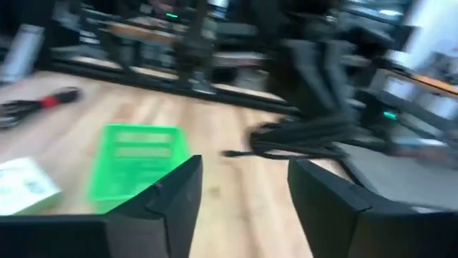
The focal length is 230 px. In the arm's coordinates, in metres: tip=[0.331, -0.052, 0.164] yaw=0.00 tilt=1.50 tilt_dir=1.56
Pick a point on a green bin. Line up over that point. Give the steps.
Green bin: at (144, 150)
Going straight down, the gripper lands: below the picture
Error right in the picture ≈ -0.117 m
Error up in the picture ≈ 0.228 m
Picture right, in the arm's axes = (cos(yaw), sin(yaw)) = (cos(0.00), sin(0.00)) = (1.000, 0.000)
Picture up, in the arm's axes = (-sin(yaw), cos(yaw)) = (0.000, 1.000)
Move = error right × picture right + error up × picture up = -0.117 × (1.000, 0.000) + 0.228 × (0.000, 1.000) = (-0.117, 0.228) m
Target = tip + move = (0.331, -0.052) + (-0.117, 0.228) = (0.214, 0.176) m
Distance to move = √((-0.117)² + 0.228²) = 0.256 m
Lined up before moving (within 0.02 m)? 0.256 ≥ 0.02, so no
